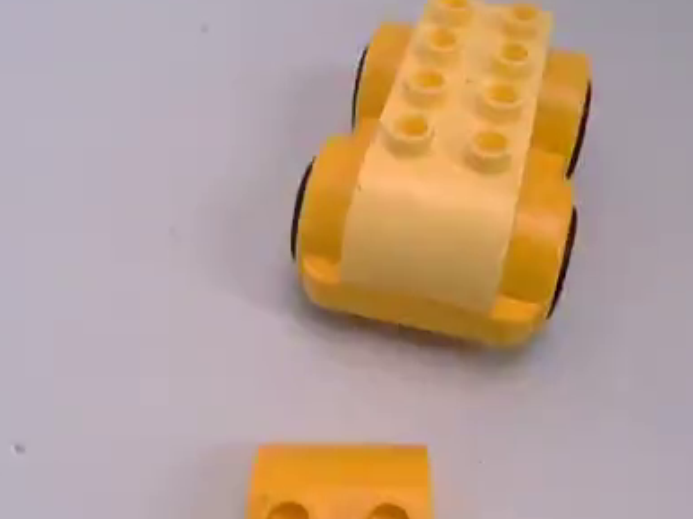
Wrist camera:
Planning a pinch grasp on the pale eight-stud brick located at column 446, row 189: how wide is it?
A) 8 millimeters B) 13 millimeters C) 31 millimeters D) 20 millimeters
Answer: C
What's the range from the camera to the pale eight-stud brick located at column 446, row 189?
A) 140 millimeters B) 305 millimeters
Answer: A
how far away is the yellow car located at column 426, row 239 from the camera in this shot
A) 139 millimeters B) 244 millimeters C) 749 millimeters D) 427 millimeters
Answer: A
